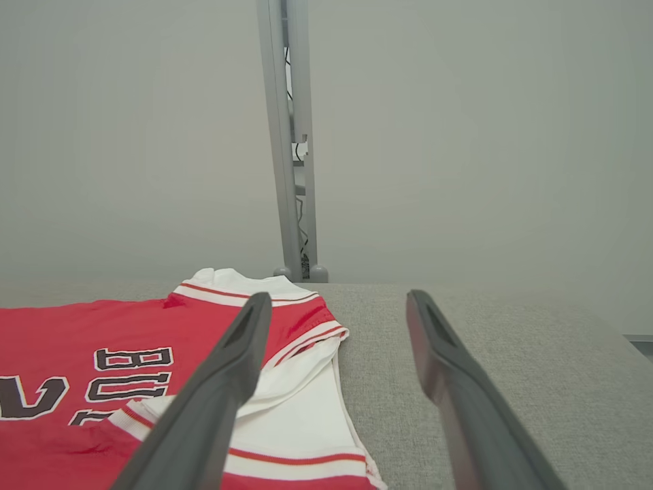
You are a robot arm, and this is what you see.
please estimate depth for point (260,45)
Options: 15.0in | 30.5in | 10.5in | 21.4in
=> 21.4in
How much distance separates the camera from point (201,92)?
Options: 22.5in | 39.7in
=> 22.5in
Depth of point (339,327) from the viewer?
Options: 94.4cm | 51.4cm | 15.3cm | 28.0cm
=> 28.0cm
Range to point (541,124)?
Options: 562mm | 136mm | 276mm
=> 562mm
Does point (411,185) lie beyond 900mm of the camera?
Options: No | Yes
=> No
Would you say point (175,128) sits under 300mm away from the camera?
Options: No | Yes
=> No
